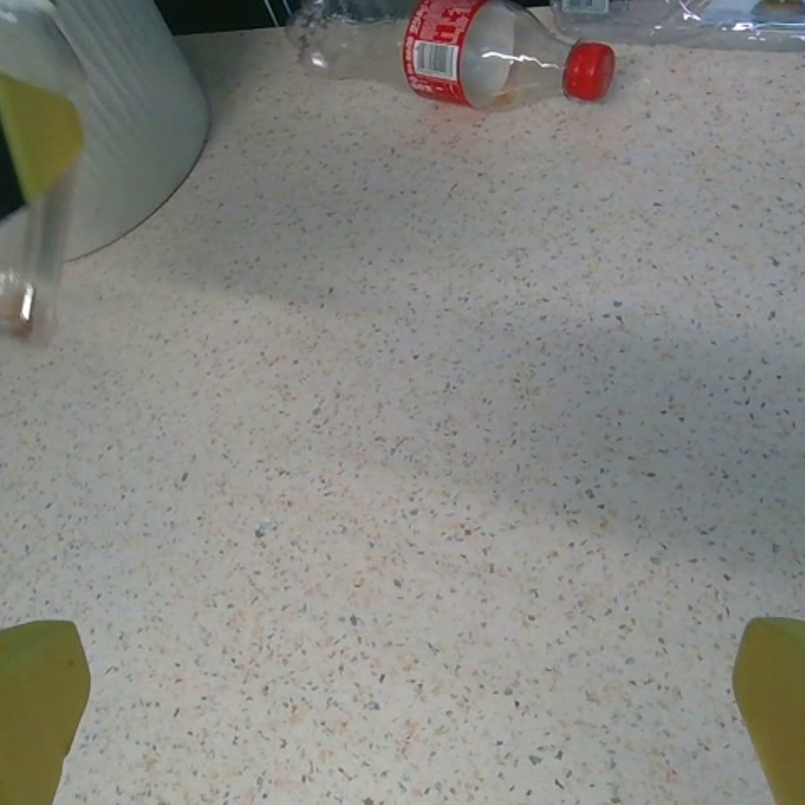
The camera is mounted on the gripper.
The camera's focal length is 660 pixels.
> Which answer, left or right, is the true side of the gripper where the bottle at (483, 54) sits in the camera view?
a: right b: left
a: right
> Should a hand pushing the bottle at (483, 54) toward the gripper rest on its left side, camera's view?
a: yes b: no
b: no
